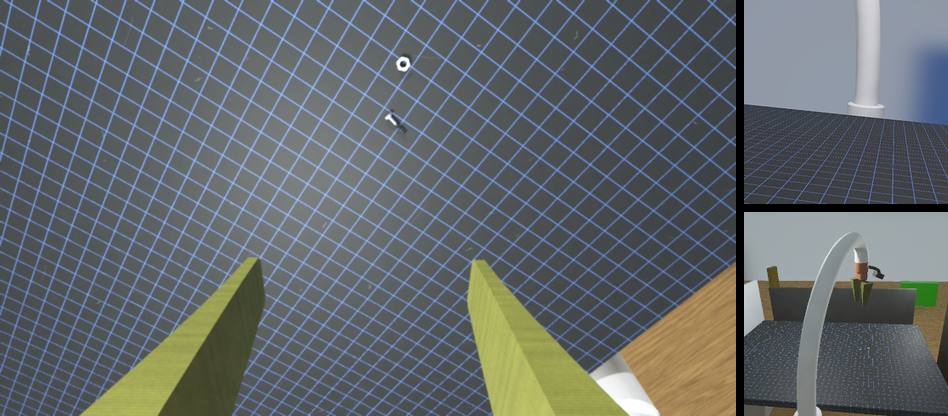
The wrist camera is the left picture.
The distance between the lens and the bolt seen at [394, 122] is 0.355 meters.
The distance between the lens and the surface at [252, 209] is 0.406 meters.
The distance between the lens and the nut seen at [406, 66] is 0.335 meters.
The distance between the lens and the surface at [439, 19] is 0.323 meters.
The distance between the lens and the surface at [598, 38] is 0.322 meters.
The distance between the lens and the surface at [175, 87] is 0.359 meters.
